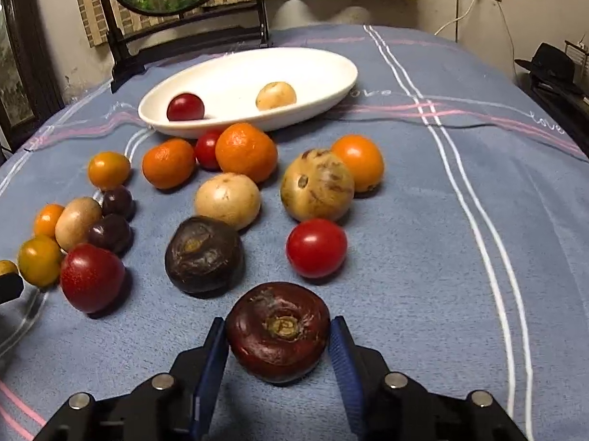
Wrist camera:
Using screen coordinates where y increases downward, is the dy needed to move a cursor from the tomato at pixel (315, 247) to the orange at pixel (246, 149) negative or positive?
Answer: negative
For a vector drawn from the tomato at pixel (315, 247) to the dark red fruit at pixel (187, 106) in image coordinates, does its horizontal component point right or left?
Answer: left
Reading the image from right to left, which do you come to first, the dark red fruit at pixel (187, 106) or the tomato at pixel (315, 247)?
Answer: the tomato
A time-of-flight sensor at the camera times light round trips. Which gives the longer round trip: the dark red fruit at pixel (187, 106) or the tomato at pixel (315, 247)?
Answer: the dark red fruit
